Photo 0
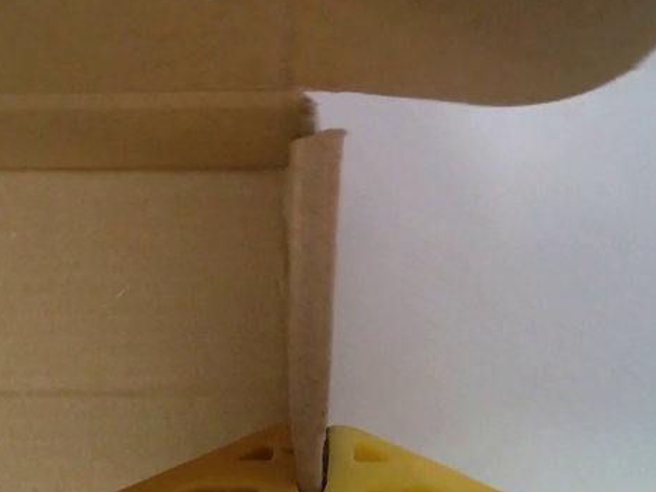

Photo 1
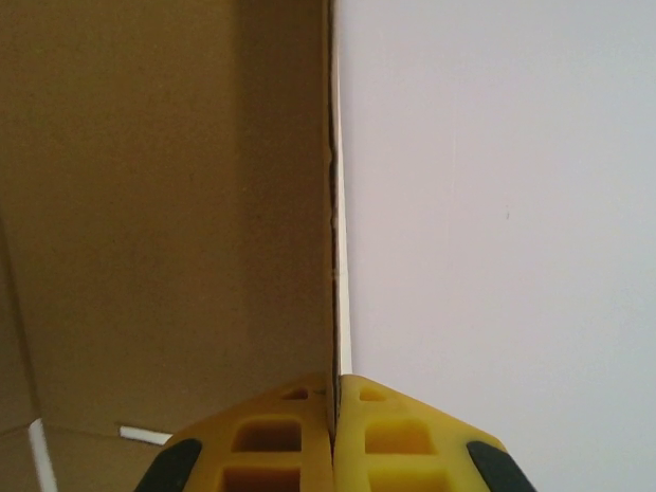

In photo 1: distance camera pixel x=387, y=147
44.6 cm
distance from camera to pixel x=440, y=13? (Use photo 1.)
39.0 cm
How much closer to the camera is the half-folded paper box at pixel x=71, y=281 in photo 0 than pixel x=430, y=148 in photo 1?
31.6 cm
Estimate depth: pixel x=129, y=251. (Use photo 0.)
11.3 cm
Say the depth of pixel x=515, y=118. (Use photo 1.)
39.0 cm
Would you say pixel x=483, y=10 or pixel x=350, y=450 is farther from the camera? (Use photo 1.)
pixel x=483, y=10
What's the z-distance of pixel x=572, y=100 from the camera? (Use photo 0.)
12.1 cm
